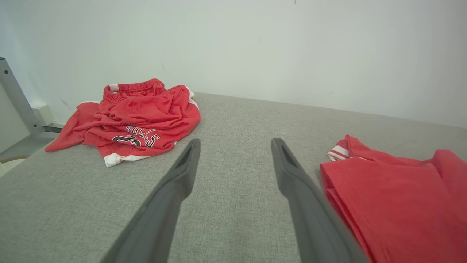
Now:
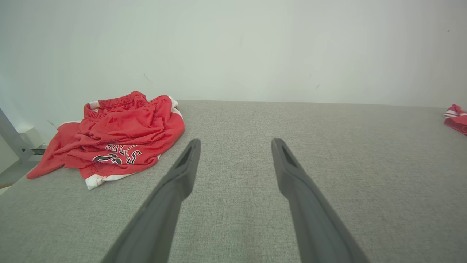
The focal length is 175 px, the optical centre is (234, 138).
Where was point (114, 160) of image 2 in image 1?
[133, 142]
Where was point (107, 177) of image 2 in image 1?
[126, 157]
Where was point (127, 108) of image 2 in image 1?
[145, 94]
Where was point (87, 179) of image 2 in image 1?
[105, 157]
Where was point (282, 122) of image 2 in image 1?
[295, 123]
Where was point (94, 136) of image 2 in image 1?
[115, 116]
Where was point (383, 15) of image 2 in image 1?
[403, 28]
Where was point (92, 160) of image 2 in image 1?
[111, 139]
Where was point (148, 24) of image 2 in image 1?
[170, 14]
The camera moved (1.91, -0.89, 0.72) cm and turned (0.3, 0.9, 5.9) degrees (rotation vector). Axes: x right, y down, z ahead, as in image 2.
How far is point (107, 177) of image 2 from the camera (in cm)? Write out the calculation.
Match in image 1: (126, 157)
Lens distortion: small
Corrected for the turn = (126, 157) rotated by (-0.3, -0.9, -5.9) degrees = (125, 169)
Disparity in x = 125 - 107 = 18 px
Pixels from centre = 125 - 234 = -109 px
Depth = (focal length * move right - pixels from centre * move ahead) / disparity = (175 * 1.91 - (-109) * 0.72) / 18 = (334.25 - (-78.48)) / 18 = 412.73 / 18 = 22.9 cm
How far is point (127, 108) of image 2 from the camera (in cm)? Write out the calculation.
Match in image 1: (145, 94)
Lens distortion: small
Corrected for the turn = (145, 94) rotated by (-0.3, -0.9, -5.9) degrees = (138, 104)
Disparity in x = 138 - 127 = 11 px
Pixels from centre = 138 - 234 = -96 px
Depth = (focal length * move right - pixels from centre * move ahead) / disparity = (175 * 1.91 - (-96) * 0.72) / 11 = (334.25 - (-69.12)) / 11 = 403.37 / 11 = 36.7 cm
